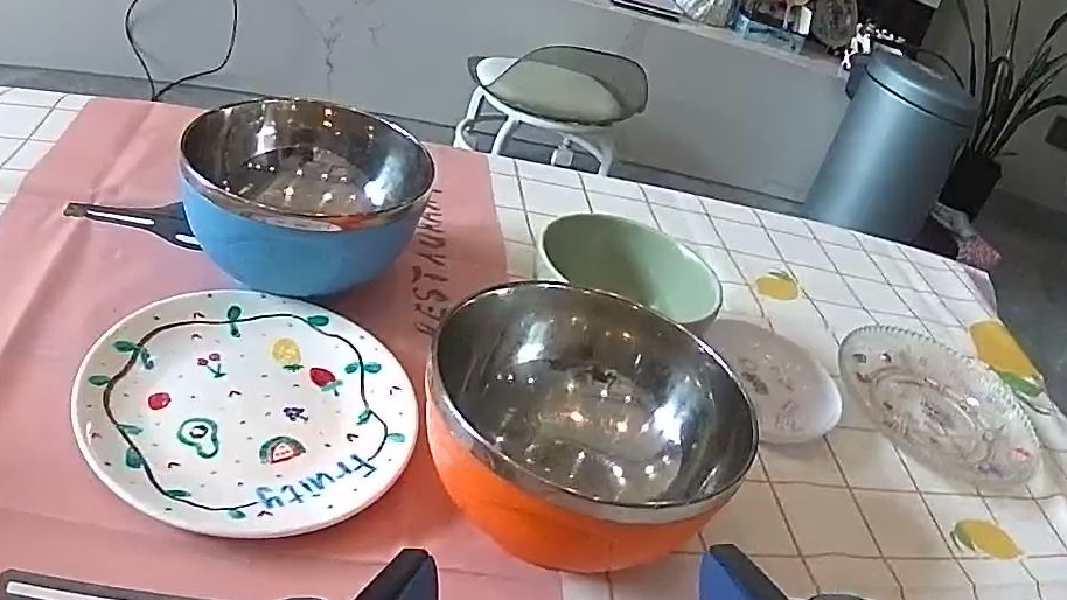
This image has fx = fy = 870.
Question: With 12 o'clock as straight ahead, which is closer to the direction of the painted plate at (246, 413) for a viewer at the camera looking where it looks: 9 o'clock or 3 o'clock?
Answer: 9 o'clock.

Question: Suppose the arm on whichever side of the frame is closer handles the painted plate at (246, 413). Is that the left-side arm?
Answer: Yes.

